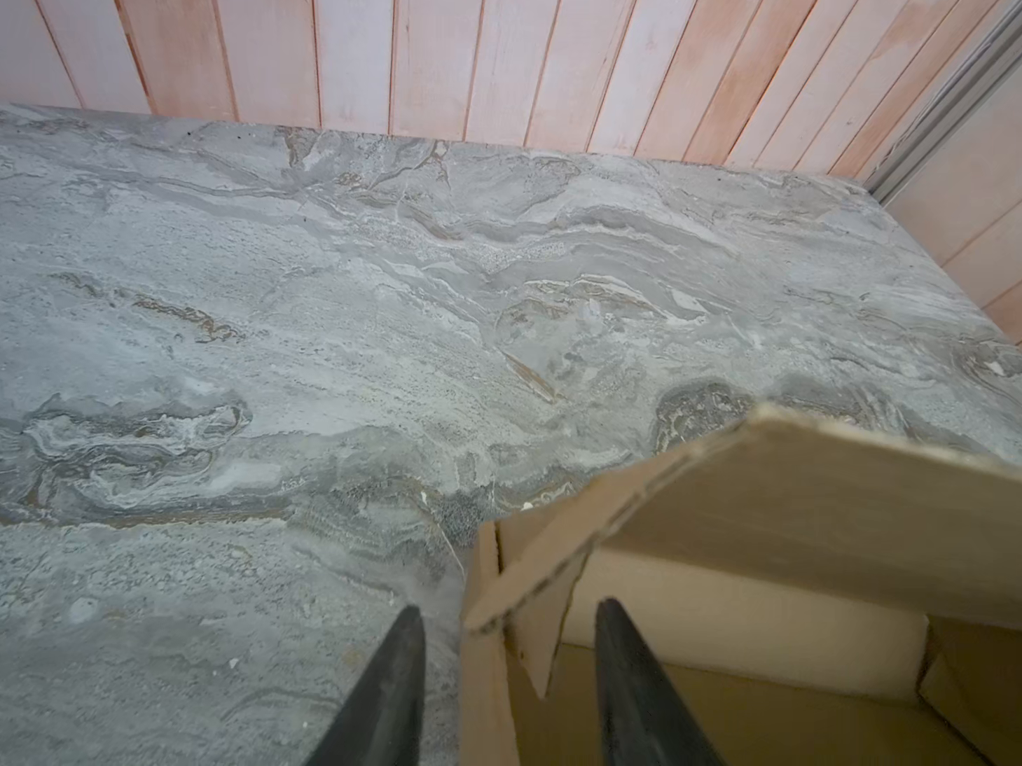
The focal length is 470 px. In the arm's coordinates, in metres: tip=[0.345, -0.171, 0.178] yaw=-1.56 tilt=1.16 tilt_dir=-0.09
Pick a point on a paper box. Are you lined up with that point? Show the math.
Paper box: at (940, 648)
Spot straight below the gripper: (426, 711)
Error right in the image ~ 0.276 m
Error up in the image ~ 0.025 m
Image right, in the arm's axes = (cos(yaw), sin(yaw)) = (cos(-1.56), sin(-1.56)) = (0.011, -1.000)
Image up, in the arm's axes = (-sin(yaw), cos(yaw)) = (1.000, 0.011)
Move = error right * image right + error up * image up = 0.276 * (0.011, -1.000) + 0.025 * (1.000, 0.011) = (0.028, -0.276) m
Target = tip + move = (0.345, -0.171) + (0.028, -0.276) = (0.373, -0.447) m
Distance to move = sqrt(0.028**2 + (-0.276)**2) = 0.277 m
Lined up (within 0.02 m)? 0.277 >= 0.02, so no
